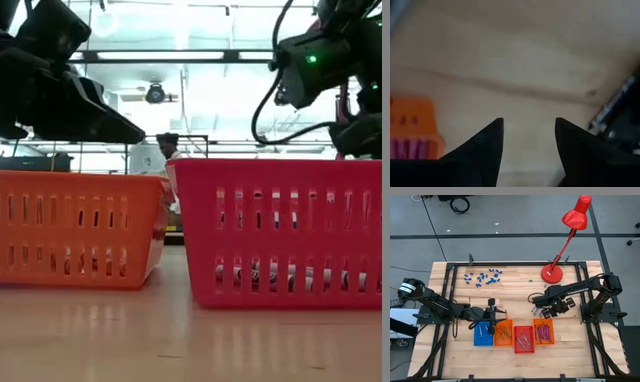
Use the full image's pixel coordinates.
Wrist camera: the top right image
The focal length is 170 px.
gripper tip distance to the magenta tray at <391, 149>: 0.12 meters
